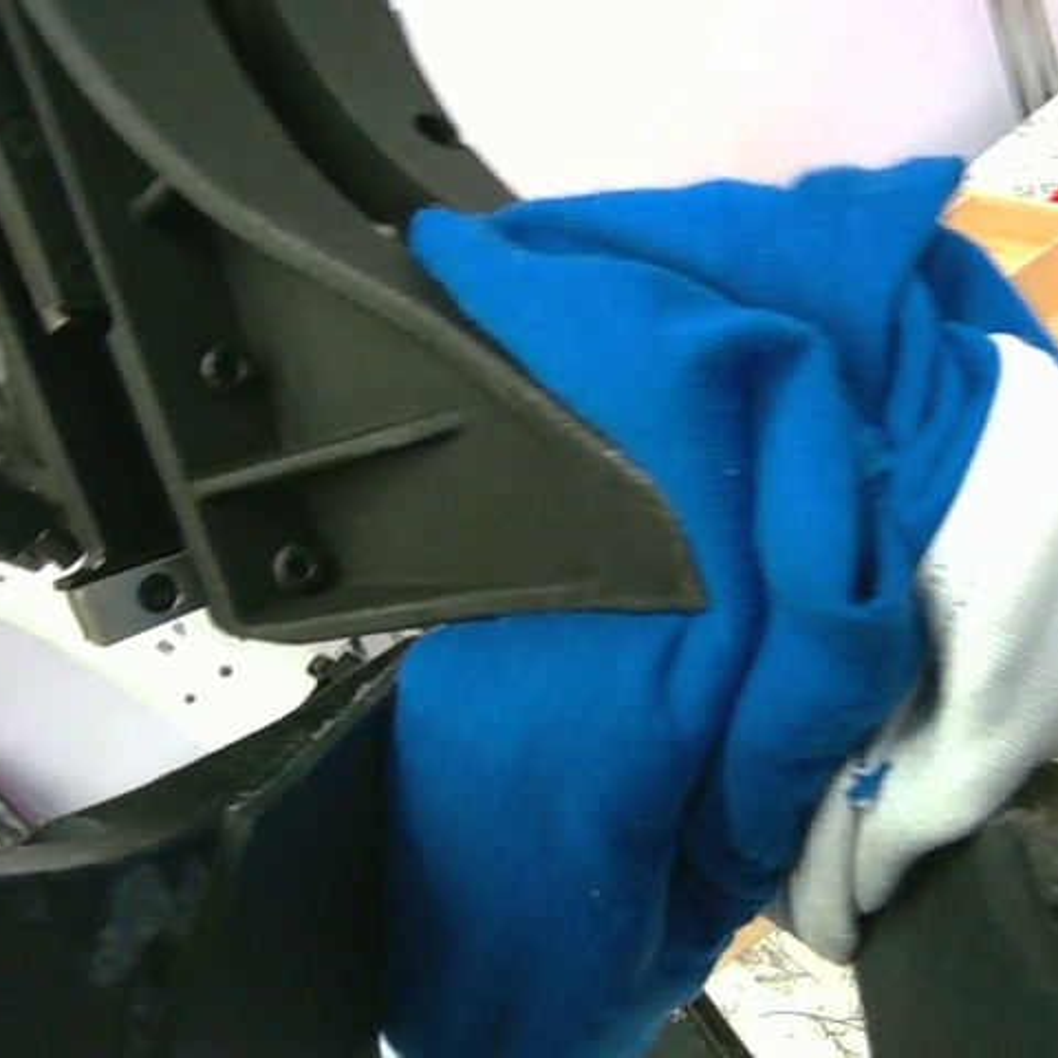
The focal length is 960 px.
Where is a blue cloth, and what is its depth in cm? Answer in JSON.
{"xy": [757, 320], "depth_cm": 8.0}
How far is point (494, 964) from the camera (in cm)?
10.6
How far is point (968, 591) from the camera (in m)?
0.08
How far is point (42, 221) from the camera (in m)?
0.13
